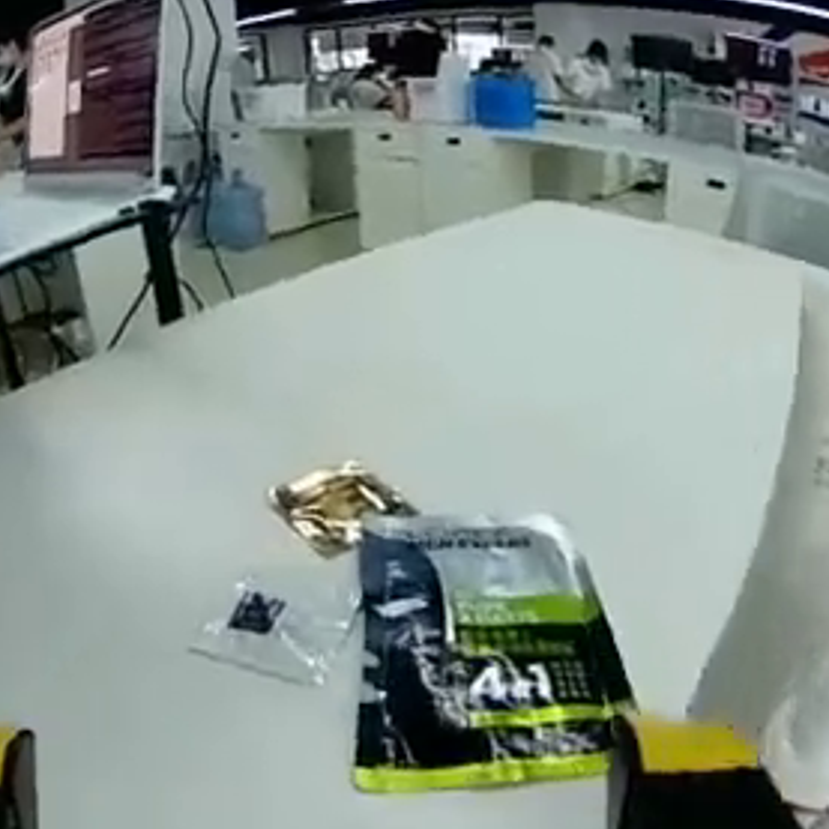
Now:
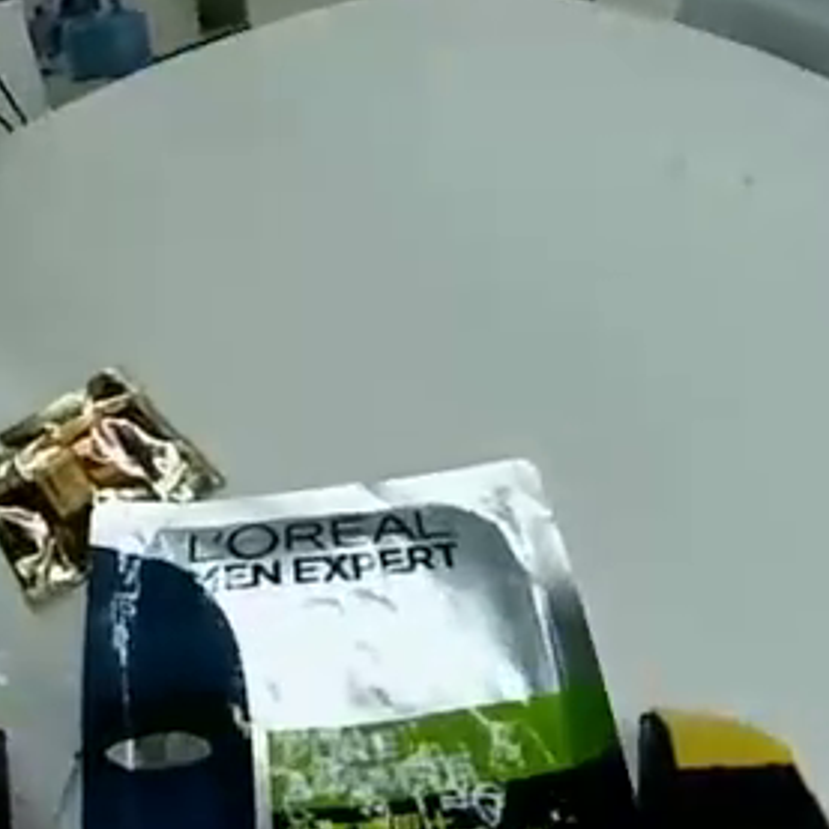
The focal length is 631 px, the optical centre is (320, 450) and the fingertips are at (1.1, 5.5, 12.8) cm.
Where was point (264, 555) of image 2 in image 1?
[444, 538]
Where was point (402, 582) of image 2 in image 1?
[507, 550]
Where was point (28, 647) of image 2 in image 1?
[321, 572]
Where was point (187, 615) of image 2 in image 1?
[411, 557]
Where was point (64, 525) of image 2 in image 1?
[338, 524]
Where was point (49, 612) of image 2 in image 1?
[333, 558]
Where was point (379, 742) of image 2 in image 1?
[500, 604]
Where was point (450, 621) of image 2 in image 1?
[529, 565]
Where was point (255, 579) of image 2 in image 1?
[440, 546]
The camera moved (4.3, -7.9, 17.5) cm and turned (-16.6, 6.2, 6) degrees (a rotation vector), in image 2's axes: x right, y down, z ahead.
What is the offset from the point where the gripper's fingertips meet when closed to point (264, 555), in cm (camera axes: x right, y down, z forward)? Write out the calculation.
Match in image 1: (444, 538)
Lens distortion: small
Corrected for the turn = (444, 538) rotated by (16.6, -6.2, -6) degrees = (373, 344)
Parallax in y = 344 - 555 = -211 px
Pixels from centre = 344 - 450 = -106 px
Depth = (focal length * move down - pixels from centre * move ahead) / parallax = (631 * (-7.9) - (-106) * 17.5) / (-211) = (-4984.9 - (-1855)) / (-211) = -3129.9 / (-211) = 14.8 cm
Right of the camera = (x - centre x) * depth / focal length = (264 - 320) * 14.8 / 631 = -1.3 cm
Down from the camera = (y - centre y) * depth / focal length = (555 - 450) * 14.8 / 631 = 2.5 cm
Offset = (right, down, depth) - fingertips = (-1.3, 2.5, 14.8) - (1.1, 5.5, 12.8) = (-2.4, -3.0, 2.0) cm
Between the fingers? no
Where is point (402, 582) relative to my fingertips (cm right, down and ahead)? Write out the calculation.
Match in image 1: (507, 550)
Lens distortion: small
Corrected for the turn = (507, 550) rotated by (16.6, -6.2, -6) degrees = (434, 350)
Parallax in y = 350 - 582 = -232 px
Pixels from centre = 350 - 450 = -100 px
Depth = (focal length * move down - pixels from centre * move ahead) / parallax = (631 * (-7.9) - (-100) * 17.5) / (-232) = (-4984.9 - (-1750)) / (-232) = -3234.9 / (-232) = 13.9 cm
Right of the camera = (x - centre x) * depth / focal length = (402 - 320) * 13.9 / 631 = 1.8 cm
Down from the camera = (y - centre y) * depth / focal length = (582 - 450) * 13.9 / 631 = 2.9 cm
Offset = (right, down, depth) - fingertips = (1.8, 2.9, 13.9) - (1.1, 5.5, 12.8) = (0.7, -2.6, 1.1) cm
Between the fingers? no
